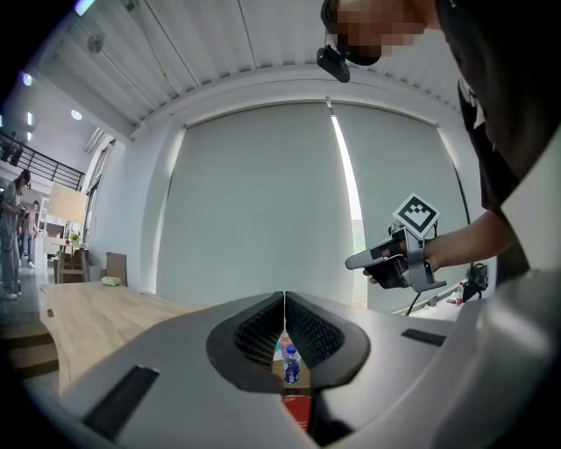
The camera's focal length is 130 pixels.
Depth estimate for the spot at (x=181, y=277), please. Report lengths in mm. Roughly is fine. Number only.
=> 963
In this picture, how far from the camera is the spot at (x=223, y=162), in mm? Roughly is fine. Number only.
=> 1085
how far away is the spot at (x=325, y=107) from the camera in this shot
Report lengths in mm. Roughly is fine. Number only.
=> 1090
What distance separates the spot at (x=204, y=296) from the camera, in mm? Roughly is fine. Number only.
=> 925
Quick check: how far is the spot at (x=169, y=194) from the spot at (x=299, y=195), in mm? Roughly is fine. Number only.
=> 1279
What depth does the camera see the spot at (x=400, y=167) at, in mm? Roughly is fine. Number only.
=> 915
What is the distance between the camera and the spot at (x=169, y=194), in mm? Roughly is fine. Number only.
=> 1095
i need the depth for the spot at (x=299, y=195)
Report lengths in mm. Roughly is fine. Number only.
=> 983
